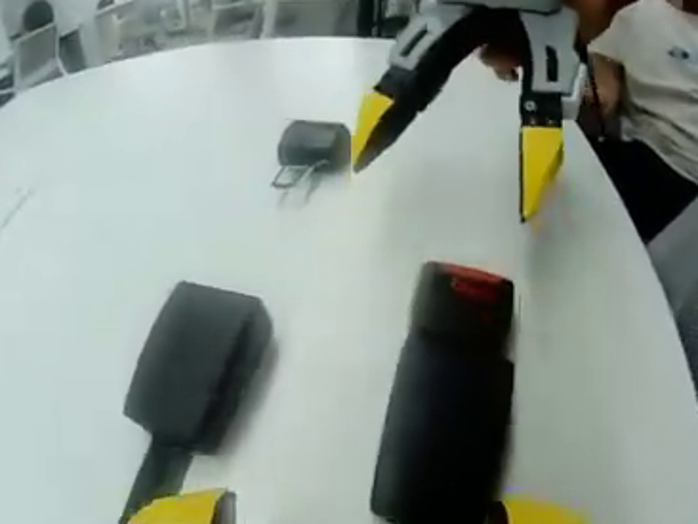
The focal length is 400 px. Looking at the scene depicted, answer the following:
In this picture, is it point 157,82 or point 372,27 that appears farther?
point 372,27

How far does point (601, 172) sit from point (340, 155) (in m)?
0.256

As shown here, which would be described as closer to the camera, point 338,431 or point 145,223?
point 338,431

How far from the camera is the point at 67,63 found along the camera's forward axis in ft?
8.065

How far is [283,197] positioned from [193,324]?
0.462 ft

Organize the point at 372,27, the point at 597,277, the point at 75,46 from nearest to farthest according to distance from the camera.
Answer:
the point at 597,277
the point at 372,27
the point at 75,46

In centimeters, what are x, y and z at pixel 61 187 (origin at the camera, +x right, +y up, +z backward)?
(-29.4, 8.5, -33.5)

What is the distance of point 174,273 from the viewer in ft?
0.797

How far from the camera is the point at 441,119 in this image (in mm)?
391

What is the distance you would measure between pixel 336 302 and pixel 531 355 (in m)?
0.112

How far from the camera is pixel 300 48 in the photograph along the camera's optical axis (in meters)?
0.598

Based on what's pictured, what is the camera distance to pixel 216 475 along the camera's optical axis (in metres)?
0.156

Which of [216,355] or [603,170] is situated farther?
[603,170]

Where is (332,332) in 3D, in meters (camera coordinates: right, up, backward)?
(-0.009, -0.037, -0.210)

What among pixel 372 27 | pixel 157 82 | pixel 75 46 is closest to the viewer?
pixel 157 82

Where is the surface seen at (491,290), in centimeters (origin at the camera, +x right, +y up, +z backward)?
(6.9, -1.3, -18.8)

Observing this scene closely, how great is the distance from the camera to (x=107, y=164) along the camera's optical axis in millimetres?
354

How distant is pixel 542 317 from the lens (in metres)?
0.216

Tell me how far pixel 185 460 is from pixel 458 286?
0.154 m

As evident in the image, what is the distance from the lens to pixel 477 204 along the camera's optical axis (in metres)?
0.289

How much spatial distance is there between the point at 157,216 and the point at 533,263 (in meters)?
0.274

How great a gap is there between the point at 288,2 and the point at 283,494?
88.39 inches

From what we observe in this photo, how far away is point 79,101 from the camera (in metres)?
0.533
